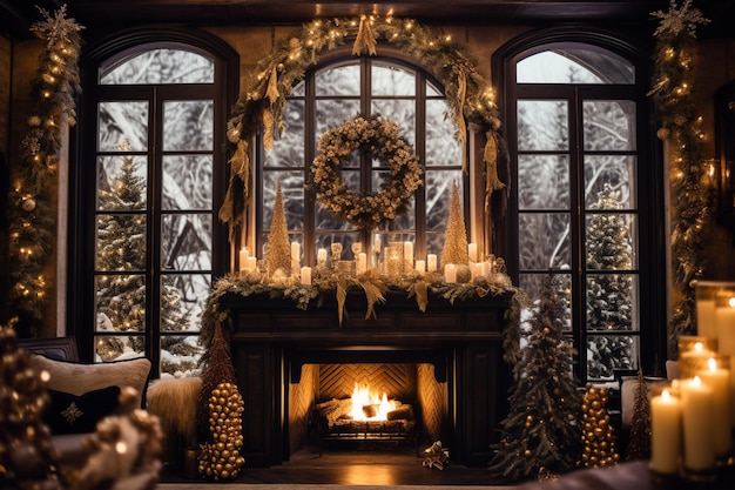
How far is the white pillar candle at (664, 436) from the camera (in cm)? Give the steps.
Edges: (665, 388), (664, 474)
True span ≈ 18.6 cm
Span in pixels = sqrt((665 - 664)^2 + (474 - 388)^2) = 86 px
Focal length ≈ 680 px
Distance from the camera = focal length * true span / span in pixels = 680 * 18.6 / 86 = 147.1 cm
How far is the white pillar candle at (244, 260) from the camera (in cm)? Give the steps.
Edges: (244, 247), (244, 271)
True span ≈ 18.5 cm
Span in pixels = 271 - 247 = 24 px
Distance from the camera = focal length * true span / span in pixels = 680 * 18.5 / 24 = 524.2 cm
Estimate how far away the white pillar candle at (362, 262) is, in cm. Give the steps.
Edges: (361, 252), (361, 274)
True span ≈ 16.7 cm
Span in pixels = 274 - 252 = 22 px
Distance from the camera = focal length * true span / span in pixels = 680 * 16.7 / 22 = 516.2 cm
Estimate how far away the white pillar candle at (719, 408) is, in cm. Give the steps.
Edges: (709, 358), (728, 455)
True span ≈ 22.5 cm
Span in pixels = sqrt((728 - 709)^2 + (455 - 358)^2) = 99 px
Distance from the camera = focal length * true span / span in pixels = 680 * 22.5 / 99 = 154.5 cm
